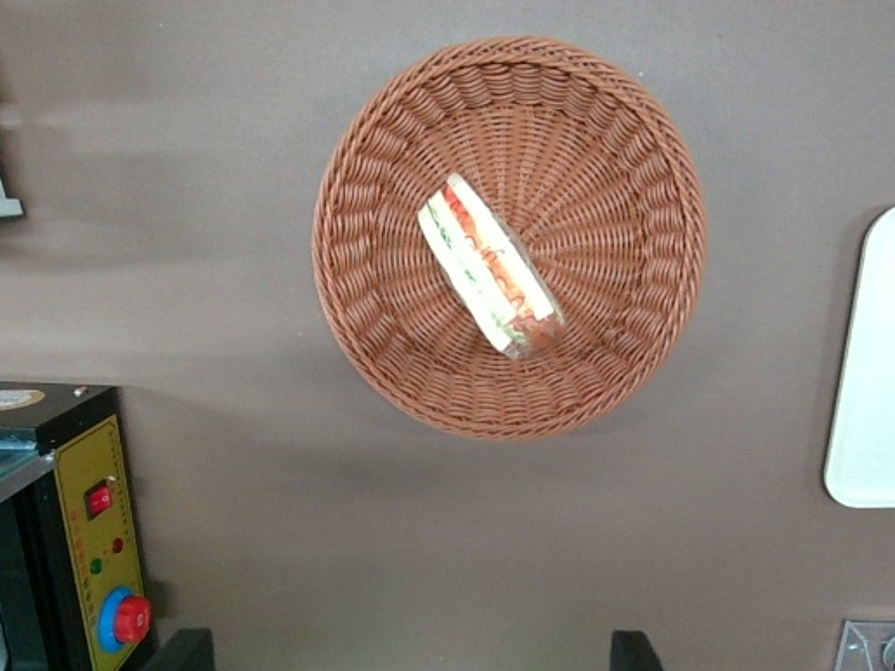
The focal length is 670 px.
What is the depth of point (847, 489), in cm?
61.0
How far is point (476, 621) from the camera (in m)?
0.676
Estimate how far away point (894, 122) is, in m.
0.513
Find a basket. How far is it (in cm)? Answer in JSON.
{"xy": [623, 243], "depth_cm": 53.7}
